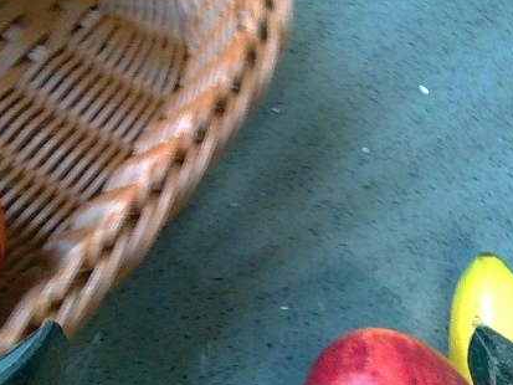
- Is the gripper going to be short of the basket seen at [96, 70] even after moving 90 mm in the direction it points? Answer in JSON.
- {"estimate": true}
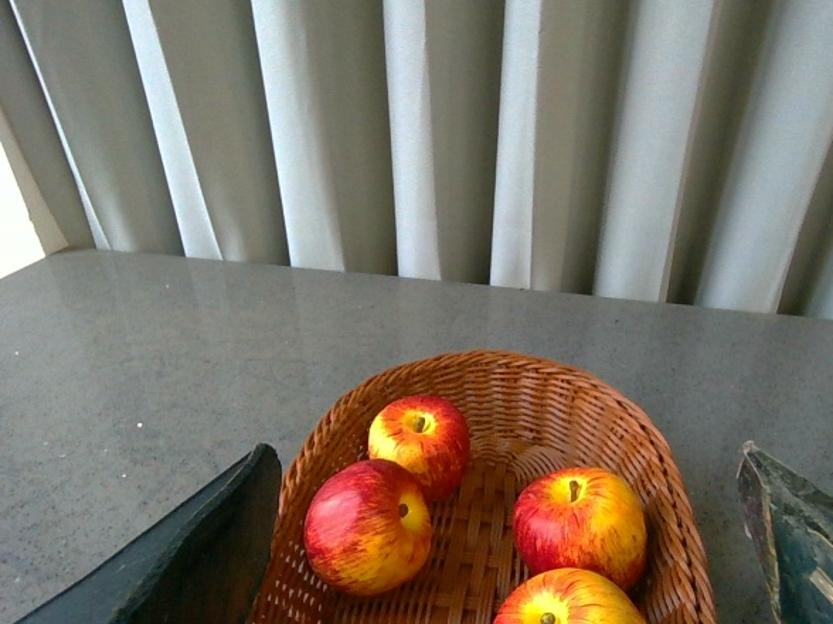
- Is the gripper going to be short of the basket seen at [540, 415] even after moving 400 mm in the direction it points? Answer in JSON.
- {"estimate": false}
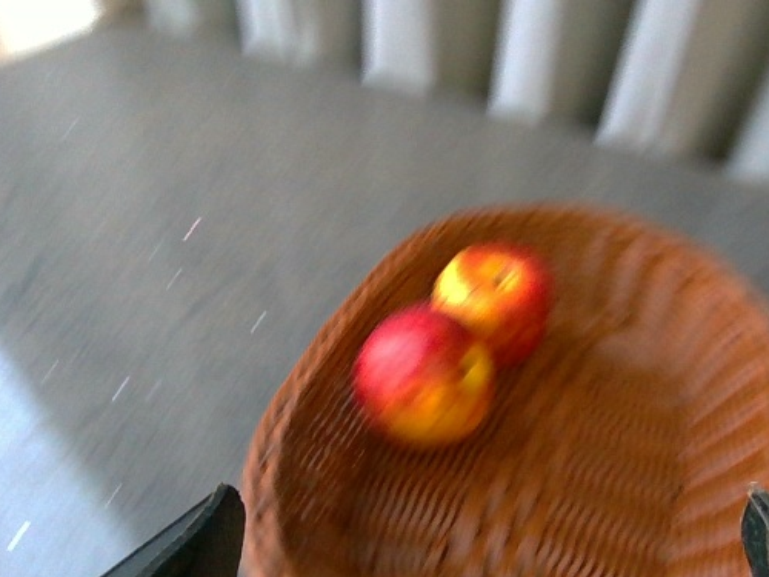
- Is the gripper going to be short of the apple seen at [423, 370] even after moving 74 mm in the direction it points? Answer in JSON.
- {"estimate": true}
